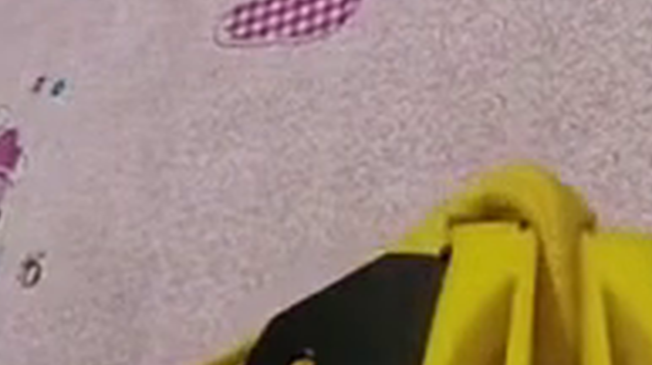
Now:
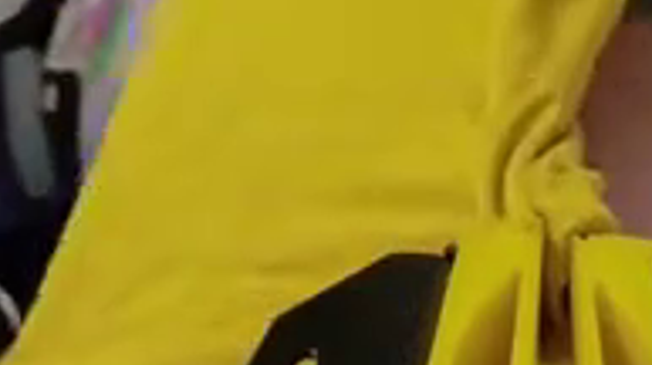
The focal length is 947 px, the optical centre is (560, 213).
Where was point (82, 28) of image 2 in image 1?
out of view
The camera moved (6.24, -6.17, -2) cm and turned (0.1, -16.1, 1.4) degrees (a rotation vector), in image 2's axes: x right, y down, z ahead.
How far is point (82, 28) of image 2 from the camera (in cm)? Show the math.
Match in image 1: out of view, so can't triangulate
Depth ≈ 134.2 cm
